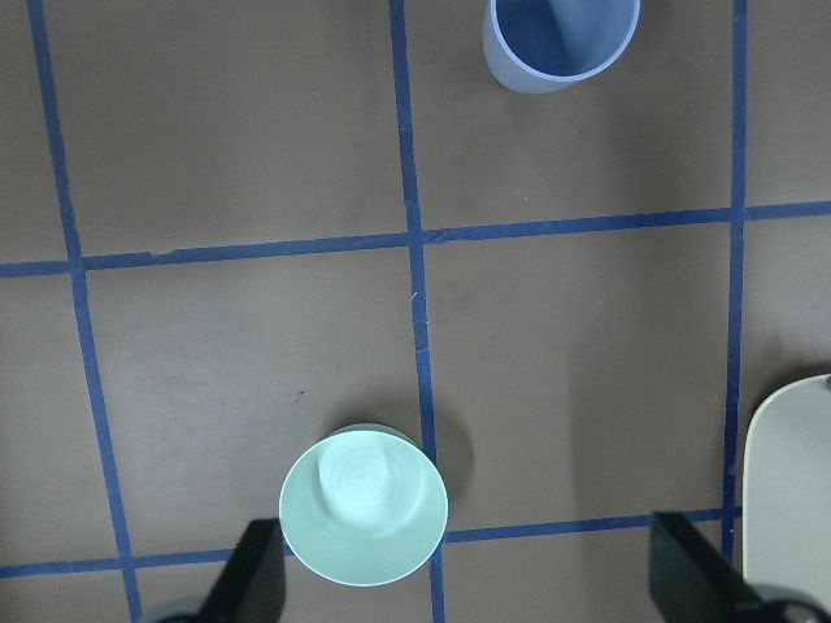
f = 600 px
Horizontal alignment with the mint-green bowl seen at 365,508 requires moving which way, left or right? Answer in a sentence.
=> Pretty sure it's left.
How far is the mint-green bowl seen at 365,508 beyond where the jaws currently end, along the gripper axis? Measure in m. Roughly is fine. Tell me briefly.
=> Something like 0.30 metres.
